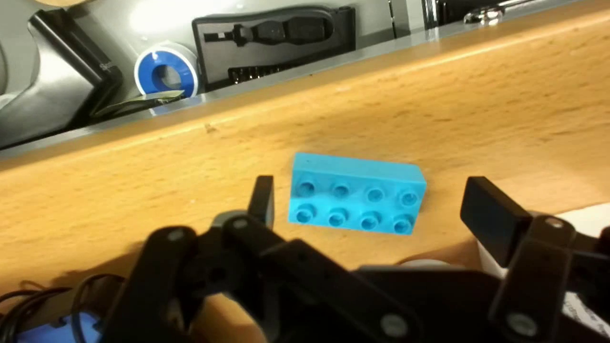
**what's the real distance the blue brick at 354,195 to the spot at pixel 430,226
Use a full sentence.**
The blue brick at 354,195 and the spot at pixel 430,226 sit about 6.1 cm from each other.

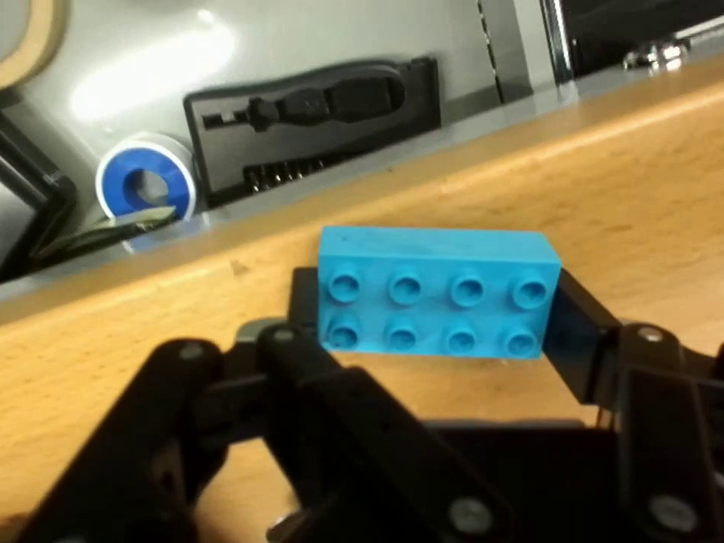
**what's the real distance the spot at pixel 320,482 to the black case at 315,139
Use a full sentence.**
The spot at pixel 320,482 and the black case at 315,139 sit about 20.9 cm from each other.

